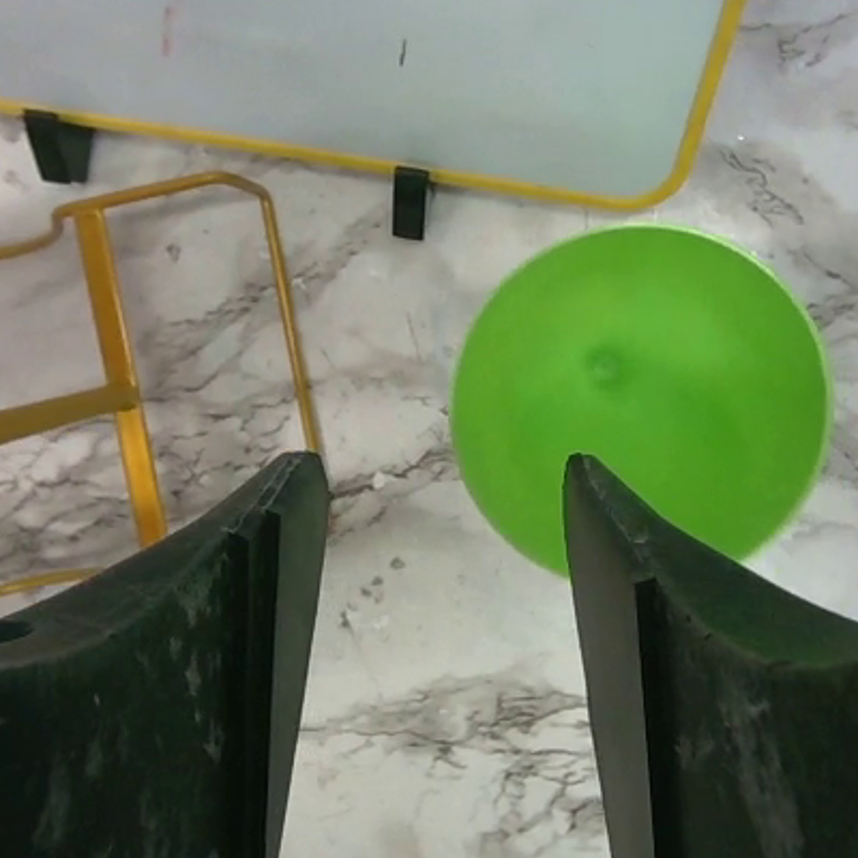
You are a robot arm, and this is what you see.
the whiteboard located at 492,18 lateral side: right
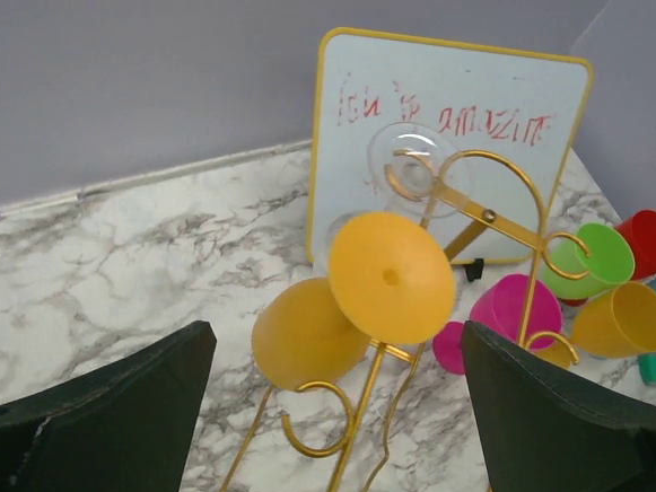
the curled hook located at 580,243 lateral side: right
